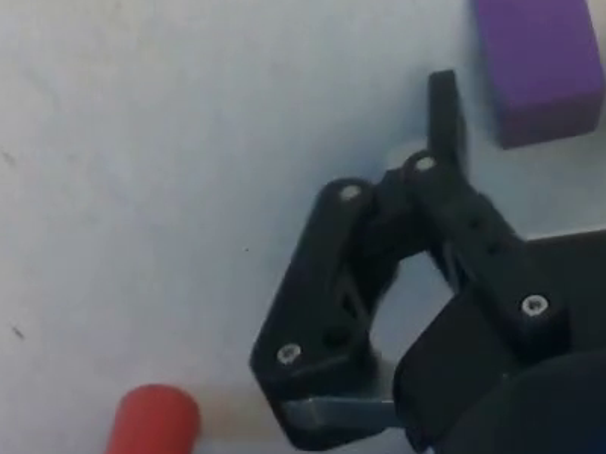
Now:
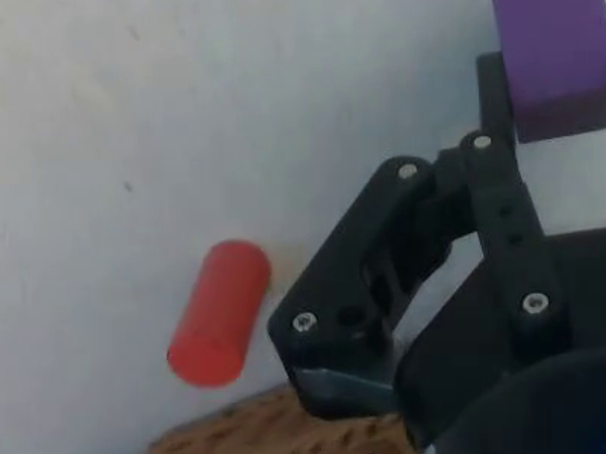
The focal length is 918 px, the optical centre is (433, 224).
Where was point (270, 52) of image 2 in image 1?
[183, 173]
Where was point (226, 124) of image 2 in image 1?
[134, 257]
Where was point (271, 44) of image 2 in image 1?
[185, 165]
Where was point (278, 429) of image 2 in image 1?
out of view
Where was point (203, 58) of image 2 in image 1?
[100, 184]
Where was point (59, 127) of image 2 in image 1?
out of view
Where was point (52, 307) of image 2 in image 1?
out of view
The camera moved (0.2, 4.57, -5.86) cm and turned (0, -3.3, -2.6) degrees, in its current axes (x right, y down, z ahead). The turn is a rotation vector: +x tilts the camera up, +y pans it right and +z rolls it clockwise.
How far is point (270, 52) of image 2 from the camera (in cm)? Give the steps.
In image 1: (183, 173)
Lens distortion: small
Without the rotation = (183, 173) rotated by (0, 3.3, 2.6) degrees = (241, 164)
Parallax in y = 164 − 52 = 112 px
Pixels from centre = 164 − 224 = -60 px
Depth = (focal length × move down − pixels from centre × move ahead) ÷ parallax = (918 × 4.57 − (-60) × (-5.86)) ÷ 112 = (4195.26 − 351.6) ÷ 112 = 3843.66 ÷ 112 = 34.3 cm
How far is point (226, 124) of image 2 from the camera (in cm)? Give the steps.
In image 1: (134, 257)
Lens distortion: small
Without the rotation = (134, 257) rotated by (0, 3.3, 2.6) degrees = (190, 244)
Parallax in y = 244 − 124 = 120 px
Pixels from centre = 244 − 224 = 20 px
Depth = (focal length × move down − pixels from centre × move ahead) ÷ parallax = (918 × 4.57 − 20 × (-5.86)) ÷ 120 = (4195.26 − (-117.2)) ÷ 120 = 4312.46 ÷ 120 = 35.9 cm
